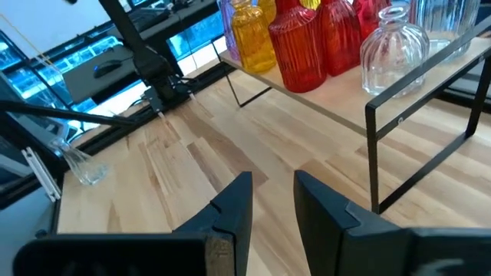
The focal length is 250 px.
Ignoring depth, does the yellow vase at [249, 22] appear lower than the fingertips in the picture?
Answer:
No.
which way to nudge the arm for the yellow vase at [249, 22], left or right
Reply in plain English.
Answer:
Relative to the gripper, the yellow vase at [249, 22] is on the left.
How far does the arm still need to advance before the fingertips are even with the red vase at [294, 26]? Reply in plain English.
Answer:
The fingertips would come level with the red vase at [294, 26] after a forward move of 21.6 centimetres.
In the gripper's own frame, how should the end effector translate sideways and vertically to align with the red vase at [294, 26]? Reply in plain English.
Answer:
The in-plane displacement from the gripper axis to the red vase at [294, 26] amounts to 4.0 centimetres to the right and 7.6 centimetres up.
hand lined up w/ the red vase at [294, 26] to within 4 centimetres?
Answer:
no
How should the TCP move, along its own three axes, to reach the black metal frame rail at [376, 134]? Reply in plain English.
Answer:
In the gripper's frame, the offset from the fingertips to the black metal frame rail at [376, 134] is 11.3 centimetres to the right, 2.5 centimetres down and 13.3 centimetres forward.
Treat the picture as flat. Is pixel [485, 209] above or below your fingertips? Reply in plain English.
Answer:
In the picture, pixel [485, 209] is below the fingertips.
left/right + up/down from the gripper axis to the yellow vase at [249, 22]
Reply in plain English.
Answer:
In the gripper's own frame, pointing the fingers straight at the yellow vase at [249, 22] calls for a shift of 1.1 centimetres to the left and 8.8 centimetres up.
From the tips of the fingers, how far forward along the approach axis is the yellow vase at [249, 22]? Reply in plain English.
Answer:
The approach-axis offset between the TCP and the yellow vase at [249, 22] is 31.1 centimetres.
